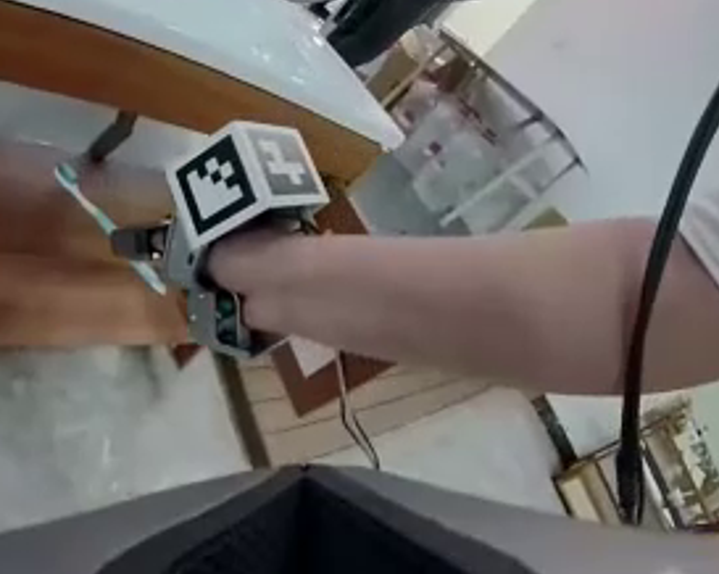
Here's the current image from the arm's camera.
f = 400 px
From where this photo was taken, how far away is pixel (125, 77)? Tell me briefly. Around 0.30 m.
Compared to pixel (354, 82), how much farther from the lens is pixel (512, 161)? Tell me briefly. Around 1.36 m deeper.
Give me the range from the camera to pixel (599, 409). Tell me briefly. It's roughly 2.07 m from the lens.
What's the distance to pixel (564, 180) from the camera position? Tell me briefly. 2.16 m.
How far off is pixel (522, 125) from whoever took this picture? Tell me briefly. It's 2.02 m away.
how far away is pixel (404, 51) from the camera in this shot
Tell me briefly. About 2.20 m.
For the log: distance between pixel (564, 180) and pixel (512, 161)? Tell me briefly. Best guess: 0.46 m.
